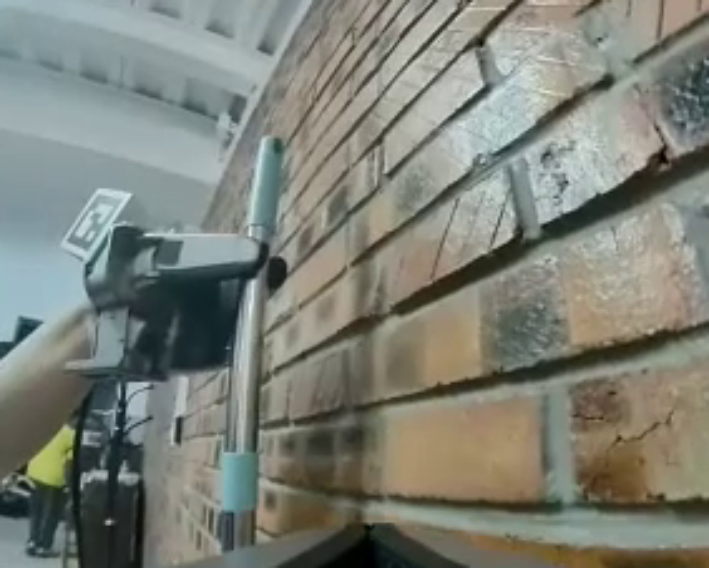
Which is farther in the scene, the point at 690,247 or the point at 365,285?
the point at 365,285

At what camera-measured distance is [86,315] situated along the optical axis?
0.952 ft

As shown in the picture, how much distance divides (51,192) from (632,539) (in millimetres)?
2480

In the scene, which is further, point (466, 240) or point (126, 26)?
point (126, 26)

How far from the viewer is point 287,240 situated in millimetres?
523

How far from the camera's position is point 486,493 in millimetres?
154

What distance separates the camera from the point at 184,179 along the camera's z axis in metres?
1.722

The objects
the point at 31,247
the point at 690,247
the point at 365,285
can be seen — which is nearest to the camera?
the point at 690,247

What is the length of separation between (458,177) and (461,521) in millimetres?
201

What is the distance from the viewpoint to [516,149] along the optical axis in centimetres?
19.9

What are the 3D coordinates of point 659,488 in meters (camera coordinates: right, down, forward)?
(0.104, 0.066, 0.094)

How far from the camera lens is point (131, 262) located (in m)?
0.274

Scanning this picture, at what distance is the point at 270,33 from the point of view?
1502 mm

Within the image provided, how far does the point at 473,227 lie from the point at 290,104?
2.198 feet

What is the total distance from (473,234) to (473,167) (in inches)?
1.88

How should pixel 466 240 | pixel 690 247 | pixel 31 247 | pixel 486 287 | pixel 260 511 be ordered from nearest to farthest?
pixel 690 247, pixel 486 287, pixel 466 240, pixel 260 511, pixel 31 247

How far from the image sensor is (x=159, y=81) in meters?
1.666

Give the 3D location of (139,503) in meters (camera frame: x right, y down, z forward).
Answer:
(-1.718, 1.669, 2.442)

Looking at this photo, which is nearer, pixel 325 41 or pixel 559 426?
pixel 559 426

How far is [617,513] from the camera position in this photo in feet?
0.339

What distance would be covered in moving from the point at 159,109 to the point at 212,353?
6.259ft

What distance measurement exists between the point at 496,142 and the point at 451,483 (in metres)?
0.195

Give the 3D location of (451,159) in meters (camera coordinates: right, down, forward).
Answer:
(0.064, -0.085, 0.249)
